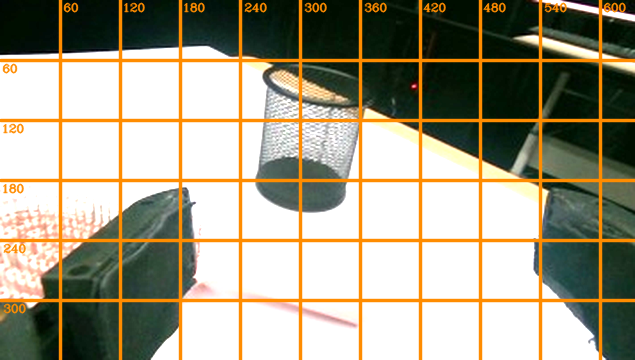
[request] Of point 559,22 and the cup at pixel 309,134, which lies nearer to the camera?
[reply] The cup at pixel 309,134
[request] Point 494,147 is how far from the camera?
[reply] About 175.3 centimetres
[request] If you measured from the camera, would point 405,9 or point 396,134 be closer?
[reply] Point 396,134
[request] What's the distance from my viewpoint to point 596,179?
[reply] About 146.8 centimetres
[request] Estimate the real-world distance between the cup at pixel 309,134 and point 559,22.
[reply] About 151.3 centimetres
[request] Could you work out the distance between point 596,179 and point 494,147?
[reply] About 42.2 centimetres
